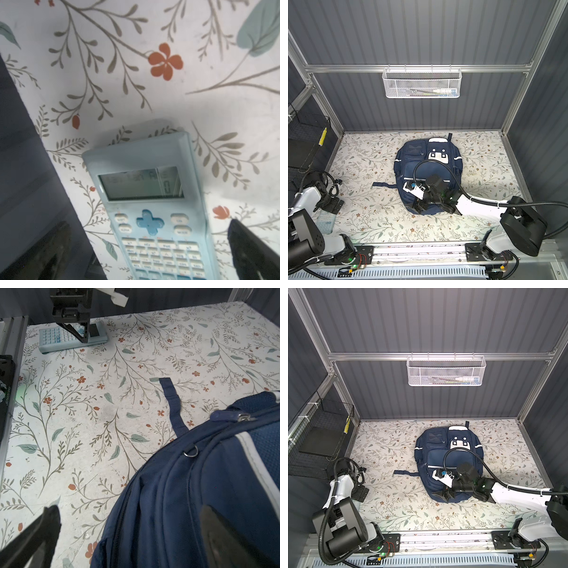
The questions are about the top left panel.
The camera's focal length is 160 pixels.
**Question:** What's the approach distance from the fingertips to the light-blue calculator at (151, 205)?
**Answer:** around 0.8 inches

